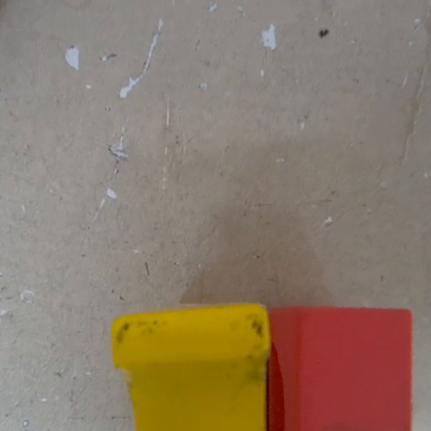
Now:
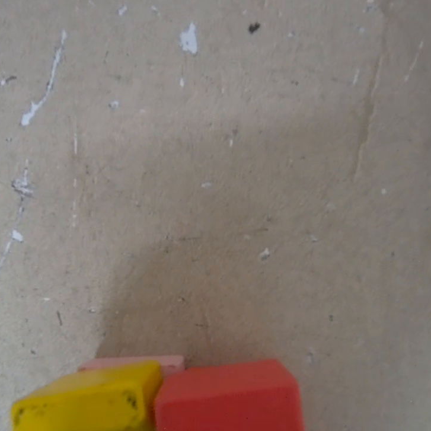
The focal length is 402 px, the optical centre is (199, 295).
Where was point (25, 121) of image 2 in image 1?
[123, 94]
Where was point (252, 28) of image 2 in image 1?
[322, 33]
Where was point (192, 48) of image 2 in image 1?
[271, 44]
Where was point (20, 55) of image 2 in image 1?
[121, 36]
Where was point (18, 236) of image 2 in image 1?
[112, 194]
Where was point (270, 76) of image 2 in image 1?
[335, 73]
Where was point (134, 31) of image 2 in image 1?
[222, 26]
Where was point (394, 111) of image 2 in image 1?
out of view
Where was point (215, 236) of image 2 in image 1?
[287, 204]
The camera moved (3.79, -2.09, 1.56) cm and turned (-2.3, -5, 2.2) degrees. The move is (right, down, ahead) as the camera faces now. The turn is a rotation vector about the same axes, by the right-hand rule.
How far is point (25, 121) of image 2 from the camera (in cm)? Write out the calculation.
Match in image 1: (123, 94)
Lens distortion: small, but non-square pixels can throw off triangulation
Depth ≈ 12.8 cm
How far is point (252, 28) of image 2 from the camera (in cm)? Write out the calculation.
Match in image 1: (322, 33)
Lens distortion: small, but non-square pixels can throw off triangulation
Depth ≈ 12.4 cm
